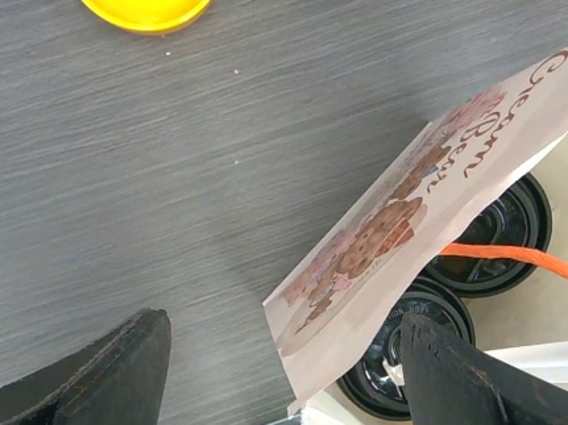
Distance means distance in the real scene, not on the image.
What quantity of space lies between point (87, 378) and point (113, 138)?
1.170 feet

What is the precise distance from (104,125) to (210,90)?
89mm

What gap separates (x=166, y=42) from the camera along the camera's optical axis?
0.427m

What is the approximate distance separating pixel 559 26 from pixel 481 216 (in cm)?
25.7

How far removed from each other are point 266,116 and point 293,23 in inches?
3.11

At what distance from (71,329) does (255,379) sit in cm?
15.5

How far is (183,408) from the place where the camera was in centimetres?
42.1

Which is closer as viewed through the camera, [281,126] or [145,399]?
[145,399]

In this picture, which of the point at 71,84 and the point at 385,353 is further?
the point at 71,84

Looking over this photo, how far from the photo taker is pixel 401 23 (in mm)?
440

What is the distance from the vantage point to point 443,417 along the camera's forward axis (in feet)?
0.342

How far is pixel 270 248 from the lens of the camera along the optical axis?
16.88 inches

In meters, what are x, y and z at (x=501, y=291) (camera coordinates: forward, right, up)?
(0.302, 0.130, -0.047)

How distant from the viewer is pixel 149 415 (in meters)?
0.125

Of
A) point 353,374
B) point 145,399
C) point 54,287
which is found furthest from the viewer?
point 54,287

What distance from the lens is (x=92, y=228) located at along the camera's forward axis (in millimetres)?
420

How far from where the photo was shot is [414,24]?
44.1 cm

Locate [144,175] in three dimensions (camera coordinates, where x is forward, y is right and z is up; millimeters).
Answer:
(423, -112, 29)

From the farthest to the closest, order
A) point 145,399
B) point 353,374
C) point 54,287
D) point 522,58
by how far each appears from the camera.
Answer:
1. point 522,58
2. point 54,287
3. point 353,374
4. point 145,399

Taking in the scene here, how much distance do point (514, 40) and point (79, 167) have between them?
14.84 inches

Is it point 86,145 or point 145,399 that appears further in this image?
point 86,145

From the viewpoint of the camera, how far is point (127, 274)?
0.420 m

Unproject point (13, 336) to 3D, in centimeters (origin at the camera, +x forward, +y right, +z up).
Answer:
(41.3, -21.8, -10.0)
